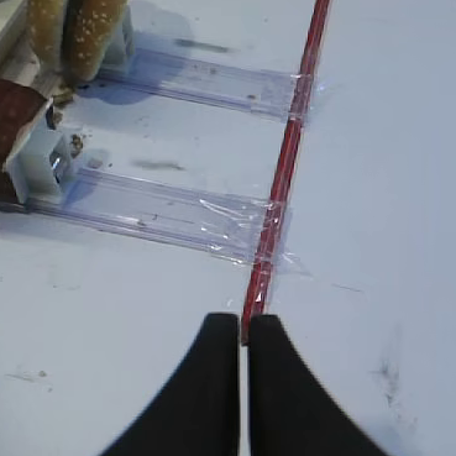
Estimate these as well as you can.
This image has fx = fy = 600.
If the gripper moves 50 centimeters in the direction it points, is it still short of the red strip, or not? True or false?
false
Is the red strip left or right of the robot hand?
right
